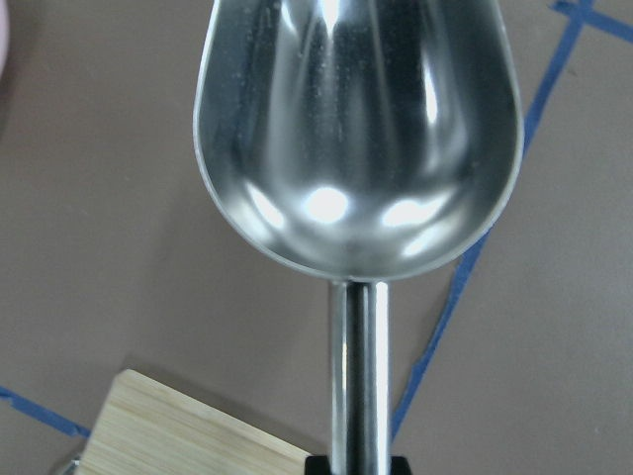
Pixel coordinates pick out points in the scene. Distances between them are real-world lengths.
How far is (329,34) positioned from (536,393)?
0.268 meters

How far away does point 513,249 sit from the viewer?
0.302 metres

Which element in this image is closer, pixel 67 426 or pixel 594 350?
pixel 594 350

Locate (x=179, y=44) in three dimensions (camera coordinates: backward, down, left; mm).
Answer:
(-313, -132, 95)

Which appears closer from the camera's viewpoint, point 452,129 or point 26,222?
point 452,129

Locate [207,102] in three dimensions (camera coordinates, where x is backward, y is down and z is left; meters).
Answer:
(-0.141, -0.041, 0.034)

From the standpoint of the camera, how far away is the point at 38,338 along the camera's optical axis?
32.1 cm

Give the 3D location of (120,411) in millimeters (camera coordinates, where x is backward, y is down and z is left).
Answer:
(-302, 116, 130)

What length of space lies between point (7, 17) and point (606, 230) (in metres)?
0.430

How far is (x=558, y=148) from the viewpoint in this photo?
300mm

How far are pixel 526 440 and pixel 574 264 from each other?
12.1cm

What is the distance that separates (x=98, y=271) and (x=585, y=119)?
34.4cm

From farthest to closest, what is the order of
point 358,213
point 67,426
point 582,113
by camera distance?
point 67,426 → point 582,113 → point 358,213

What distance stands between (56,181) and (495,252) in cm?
30.4

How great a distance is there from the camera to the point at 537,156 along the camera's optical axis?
0.301 m

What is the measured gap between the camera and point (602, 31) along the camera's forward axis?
0.979ft

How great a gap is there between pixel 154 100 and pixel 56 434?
244 mm

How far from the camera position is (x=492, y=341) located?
304 millimetres

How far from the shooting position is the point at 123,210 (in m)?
0.317

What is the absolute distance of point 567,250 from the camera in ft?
0.986

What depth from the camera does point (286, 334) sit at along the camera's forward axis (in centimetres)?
31.1

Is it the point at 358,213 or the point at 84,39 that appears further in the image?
the point at 84,39

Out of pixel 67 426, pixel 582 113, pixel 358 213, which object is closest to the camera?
pixel 358 213
